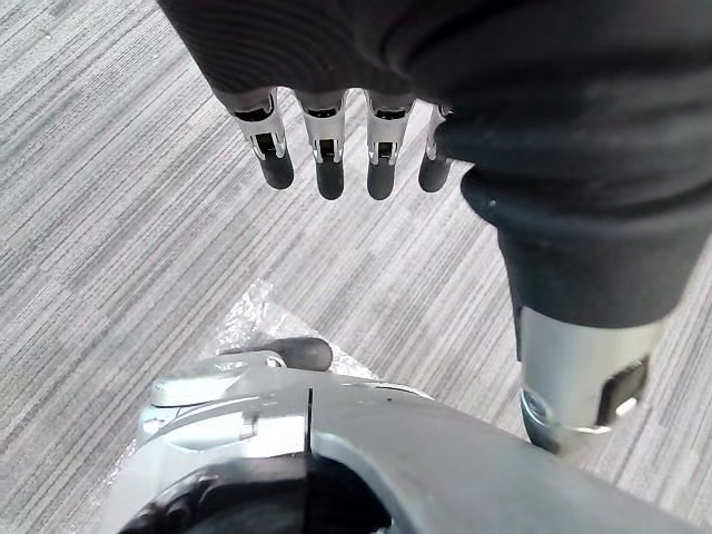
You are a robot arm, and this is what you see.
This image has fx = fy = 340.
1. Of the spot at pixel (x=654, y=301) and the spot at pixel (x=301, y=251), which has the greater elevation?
The spot at pixel (x=654, y=301)
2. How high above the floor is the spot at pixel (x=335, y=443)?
Roughly 438 mm
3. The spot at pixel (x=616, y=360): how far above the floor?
Roughly 480 mm
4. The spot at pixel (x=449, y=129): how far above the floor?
Roughly 484 mm
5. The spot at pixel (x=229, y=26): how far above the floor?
Roughly 474 mm
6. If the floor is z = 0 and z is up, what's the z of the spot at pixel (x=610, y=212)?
Roughly 496 mm
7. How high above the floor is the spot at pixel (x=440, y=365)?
Roughly 0 mm
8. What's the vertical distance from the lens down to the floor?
Roughly 540 mm
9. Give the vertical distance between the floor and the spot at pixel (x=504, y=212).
Roughly 486 mm
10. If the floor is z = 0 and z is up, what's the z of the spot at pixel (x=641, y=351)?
Roughly 482 mm
